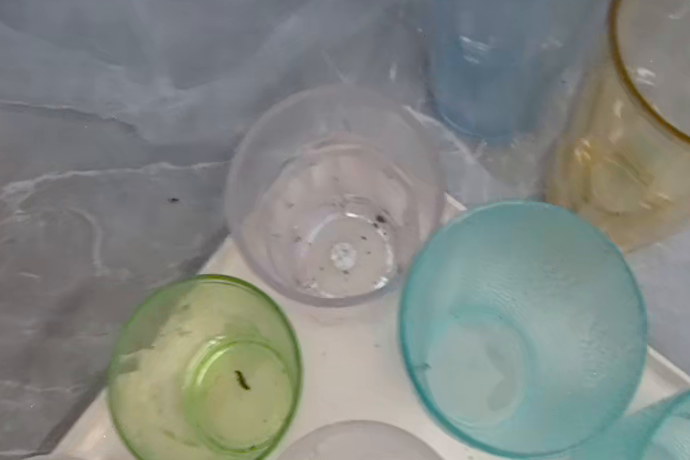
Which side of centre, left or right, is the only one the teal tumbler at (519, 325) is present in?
Right
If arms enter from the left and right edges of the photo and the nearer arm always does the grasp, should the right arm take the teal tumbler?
Yes
